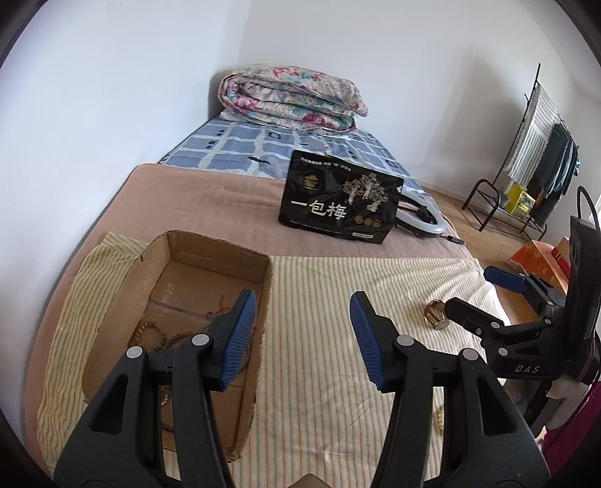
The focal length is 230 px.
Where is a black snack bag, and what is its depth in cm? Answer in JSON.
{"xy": [334, 197], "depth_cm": 44.5}
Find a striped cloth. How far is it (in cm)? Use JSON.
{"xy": [320, 420], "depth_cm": 20.9}
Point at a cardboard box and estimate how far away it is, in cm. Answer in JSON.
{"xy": [186, 275], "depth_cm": 30.9}
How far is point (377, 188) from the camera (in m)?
0.439
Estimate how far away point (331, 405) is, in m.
0.226
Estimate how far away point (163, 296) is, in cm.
27.2
